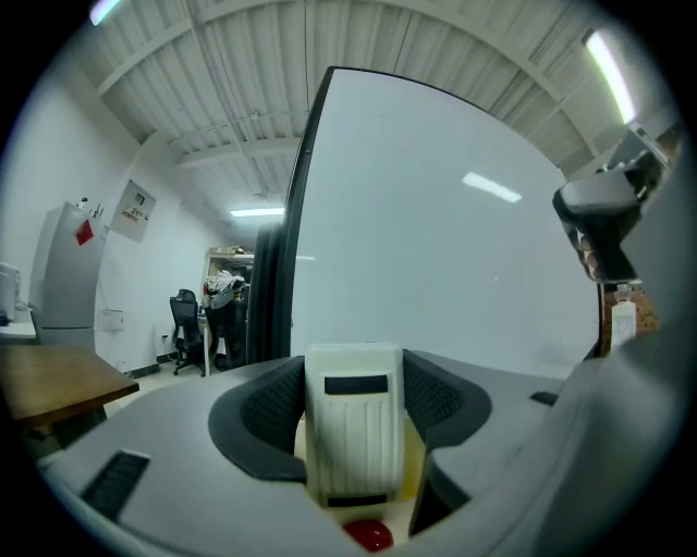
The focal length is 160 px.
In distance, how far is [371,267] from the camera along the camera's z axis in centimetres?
17.2

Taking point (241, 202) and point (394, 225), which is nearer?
point (394, 225)

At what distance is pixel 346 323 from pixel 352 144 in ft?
0.80

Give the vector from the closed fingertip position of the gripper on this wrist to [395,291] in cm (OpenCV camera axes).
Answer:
(4.2, -3.9, 6.2)

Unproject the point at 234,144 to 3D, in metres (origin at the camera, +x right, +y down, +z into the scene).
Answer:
(-1.327, -1.551, 1.342)

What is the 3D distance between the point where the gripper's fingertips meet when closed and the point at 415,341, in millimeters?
88

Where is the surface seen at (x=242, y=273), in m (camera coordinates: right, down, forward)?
(-1.996, -0.082, 2.738)

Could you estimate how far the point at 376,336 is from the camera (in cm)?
16.4

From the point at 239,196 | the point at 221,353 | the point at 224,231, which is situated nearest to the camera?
the point at 221,353

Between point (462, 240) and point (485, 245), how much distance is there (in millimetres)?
46

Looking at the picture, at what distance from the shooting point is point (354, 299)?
0.542 feet

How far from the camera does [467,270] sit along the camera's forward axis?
0.19 m

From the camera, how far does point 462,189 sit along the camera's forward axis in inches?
8.14

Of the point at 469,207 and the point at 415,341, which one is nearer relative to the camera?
the point at 415,341

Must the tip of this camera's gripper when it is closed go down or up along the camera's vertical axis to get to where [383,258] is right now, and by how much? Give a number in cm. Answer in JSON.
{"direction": "up", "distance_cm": 7.5}

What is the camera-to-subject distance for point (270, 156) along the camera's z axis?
1658 mm

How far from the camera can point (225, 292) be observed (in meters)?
1.24

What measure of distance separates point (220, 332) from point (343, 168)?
1714 mm

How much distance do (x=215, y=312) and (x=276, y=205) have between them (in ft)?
7.18

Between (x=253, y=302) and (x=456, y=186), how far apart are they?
1.028 ft

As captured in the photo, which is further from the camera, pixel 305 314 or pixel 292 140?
pixel 292 140

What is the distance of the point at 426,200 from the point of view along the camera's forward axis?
0.637ft

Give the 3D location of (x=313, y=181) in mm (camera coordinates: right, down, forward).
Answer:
(-44, -118, 180)

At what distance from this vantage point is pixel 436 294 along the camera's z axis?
0.583ft

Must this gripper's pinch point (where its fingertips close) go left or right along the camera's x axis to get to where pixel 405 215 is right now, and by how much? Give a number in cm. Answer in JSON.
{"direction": "right", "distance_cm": 6.0}

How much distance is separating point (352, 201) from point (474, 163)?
0.867 ft

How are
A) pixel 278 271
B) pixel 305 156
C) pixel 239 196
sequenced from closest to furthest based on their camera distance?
1. pixel 278 271
2. pixel 305 156
3. pixel 239 196
